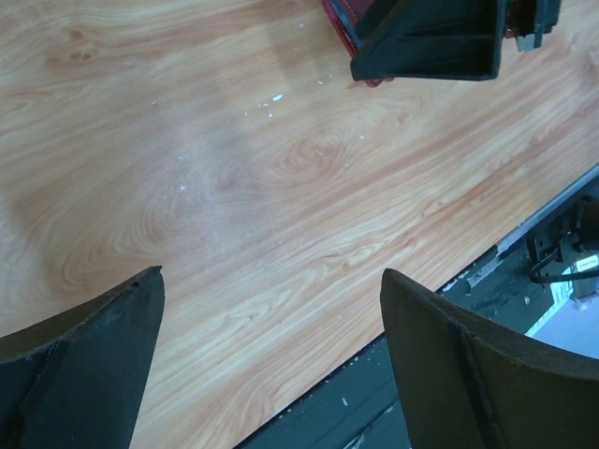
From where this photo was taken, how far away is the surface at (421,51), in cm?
22.5 centimetres

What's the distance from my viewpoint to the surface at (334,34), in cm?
29.7 centimetres

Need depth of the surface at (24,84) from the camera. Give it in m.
0.197 metres

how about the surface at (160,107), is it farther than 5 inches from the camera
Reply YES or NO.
YES

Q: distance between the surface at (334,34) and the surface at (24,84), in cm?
20.4 centimetres

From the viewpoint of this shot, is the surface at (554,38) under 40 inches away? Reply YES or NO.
YES

